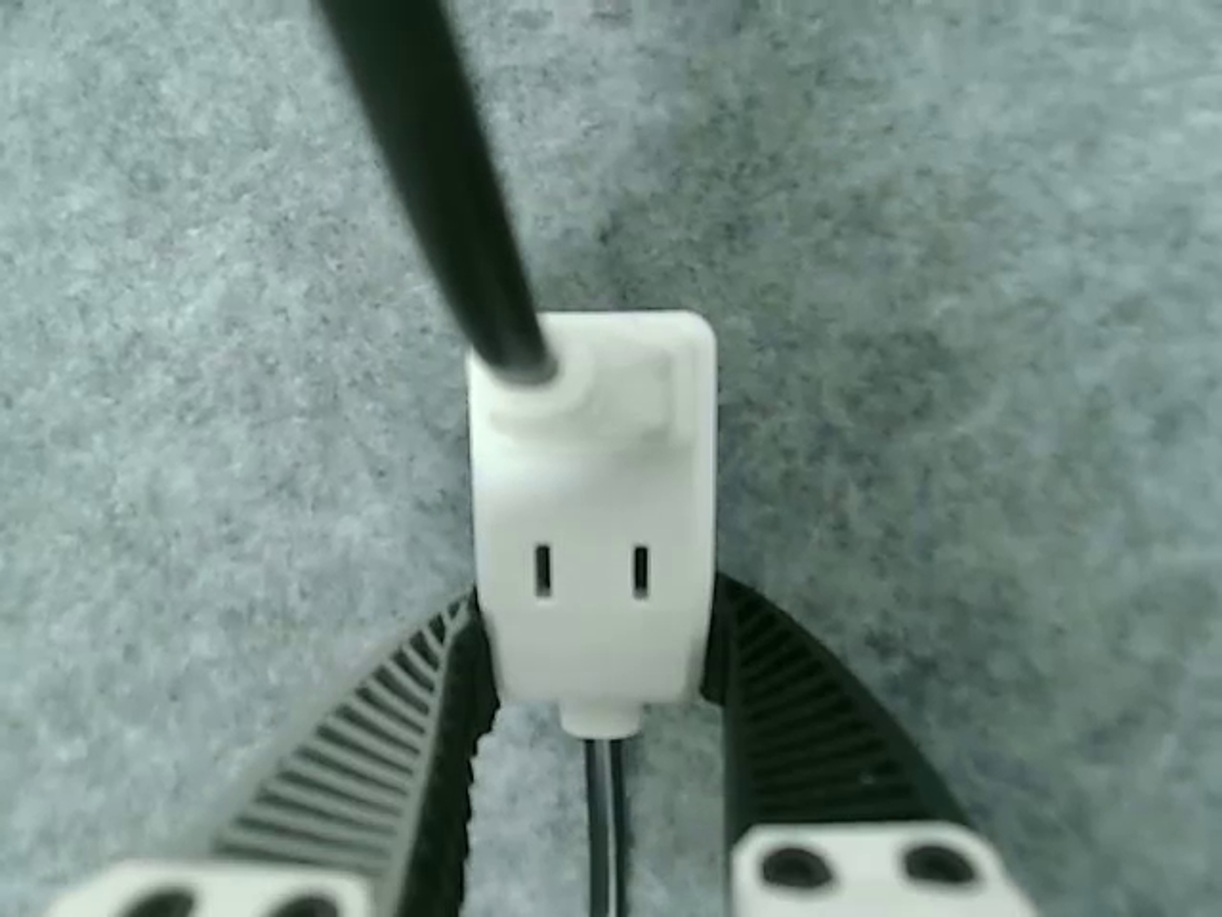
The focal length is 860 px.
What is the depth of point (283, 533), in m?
0.143
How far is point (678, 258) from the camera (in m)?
0.132
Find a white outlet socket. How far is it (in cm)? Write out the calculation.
Location: (594, 554)
Endpoints: (474, 526), (715, 526)
Size in pixels = 715 - 474 = 241 px
Real size ≈ 2.9 cm
Depth = focal length · real size / size in pixels = 860 · 2.9 / 241 = 10.3 cm
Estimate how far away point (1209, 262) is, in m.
0.121
